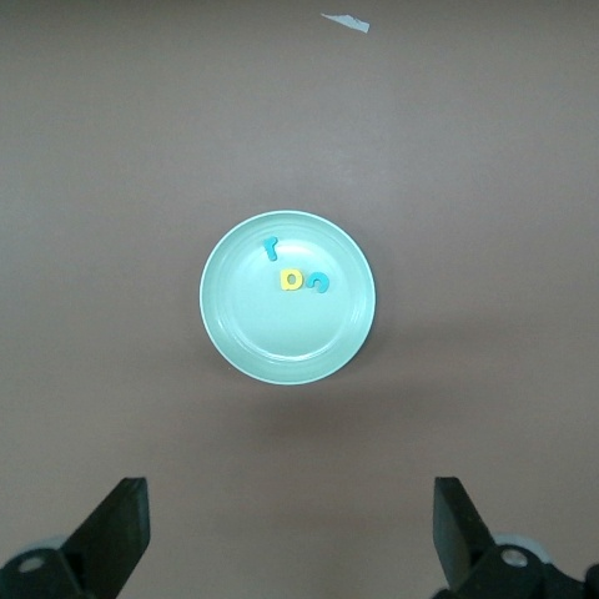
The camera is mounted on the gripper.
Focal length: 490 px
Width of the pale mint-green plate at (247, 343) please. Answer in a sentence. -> The true width of the pale mint-green plate at (247, 343) is 19.9 cm.
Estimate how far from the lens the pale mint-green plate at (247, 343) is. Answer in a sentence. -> By my estimate, the pale mint-green plate at (247, 343) is 56.9 cm from the camera.
